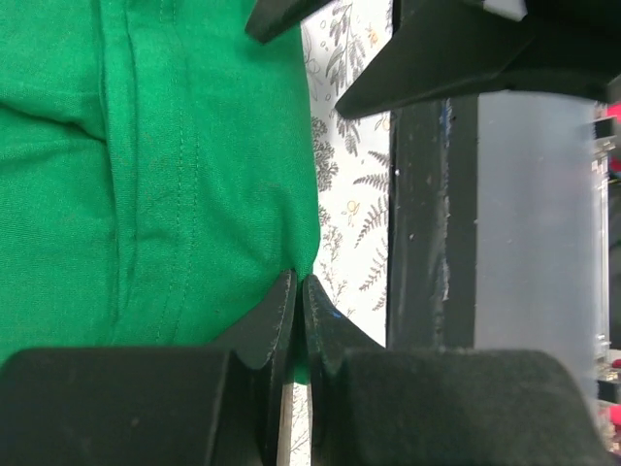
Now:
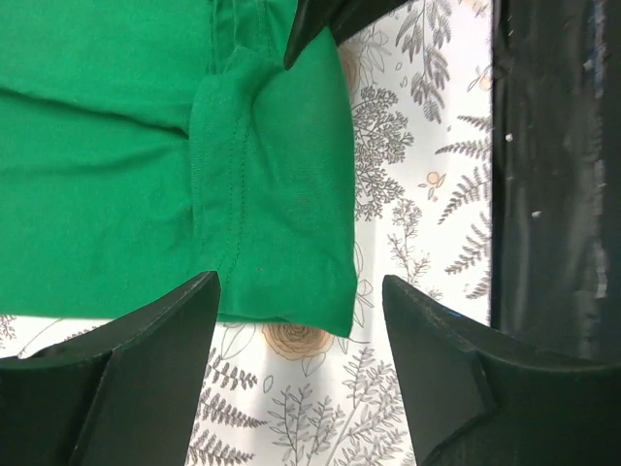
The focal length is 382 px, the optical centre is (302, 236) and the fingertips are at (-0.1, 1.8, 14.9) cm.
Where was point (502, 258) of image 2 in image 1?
[391, 274]
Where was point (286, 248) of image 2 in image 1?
[249, 284]
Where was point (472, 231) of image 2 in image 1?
[376, 254]
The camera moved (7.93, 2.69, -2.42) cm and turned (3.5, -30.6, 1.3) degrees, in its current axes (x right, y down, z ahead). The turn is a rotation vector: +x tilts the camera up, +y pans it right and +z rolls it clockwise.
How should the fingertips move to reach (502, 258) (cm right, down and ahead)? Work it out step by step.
Match in image 1: (391, 274)
Lens distortion: small
Without the rotation = (391, 274) rotated by (-3.5, 30.6, -1.3) degrees = (672, 310)
Disparity in x = 672 - 502 = 170 px
Pixels from centre = 672 - 302 = 370 px
Depth = (focal length * move right - pixels from centre * move ahead) / disparity = (382 * 7.93 - 370 * (-2.42)) / 170 = (3029.26 - (-895.4)) / 170 = 3924.66 / 170 = 23.1 cm
Right of the camera = (x - centre x) * depth / focal length = (502 - 302) * 23.1 / 382 = 12.1 cm
Down from the camera = (y - centre y) * depth / focal length = (258 - 236) * 23.1 / 382 = 1.3 cm
From the fingertips = (right, down, depth) - fingertips = (12.1, 1.3, 23.1) - (-0.1, 1.8, 14.9) = (12.2, -0.5, 8.2) cm
Is that point where the fingertips would close? no
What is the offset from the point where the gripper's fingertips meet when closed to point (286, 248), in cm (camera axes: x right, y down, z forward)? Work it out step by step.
Match in image 1: (249, 284)
Lens distortion: small
Without the rotation = (249, 284) rotated by (-3.5, 30.6, -1.3) degrees = (464, 312)
Disparity in x = 464 - 286 = 178 px
Pixels from centre = 464 - 302 = 162 px
Depth = (focal length * move right - pixels from centre * move ahead) / disparity = (382 * 7.93 - 162 * (-2.42)) / 178 = (3029.26 - (-392.04)) / 178 = 3421.3 / 178 = 19.2 cm
Right of the camera = (x - centre x) * depth / focal length = (286 - 302) * 19.2 / 382 = -0.8 cm
Down from the camera = (y - centre y) * depth / focal length = (248 - 236) * 19.2 / 382 = 0.6 cm
From the fingertips = (right, down, depth) - fingertips = (-0.8, 0.6, 19.2) - (-0.1, 1.8, 14.9) = (-0.7, -1.2, 4.3) cm
Is that point where the fingertips would close? no
